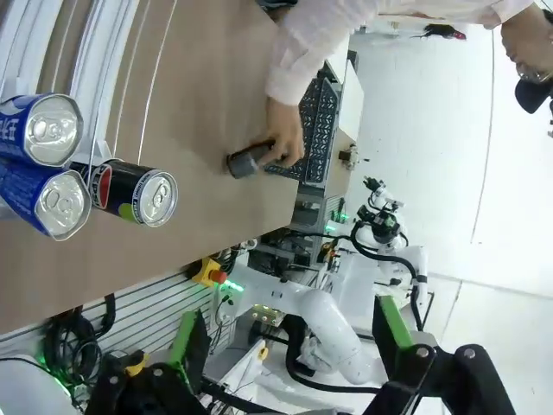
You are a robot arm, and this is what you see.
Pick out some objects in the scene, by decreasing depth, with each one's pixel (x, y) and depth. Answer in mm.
red emergency stop button: [217, 276], 870 mm
black soda can: [136, 194], 264 mm
blue soda can: [57, 202], 186 mm
blue soda can: [46, 130], 165 mm

